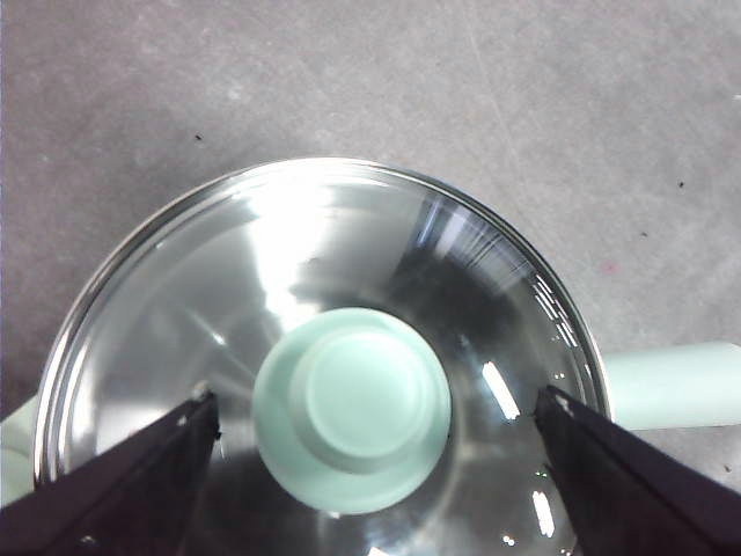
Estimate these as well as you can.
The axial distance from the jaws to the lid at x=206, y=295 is 4.1 centimetres.
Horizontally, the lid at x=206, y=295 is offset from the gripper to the left.
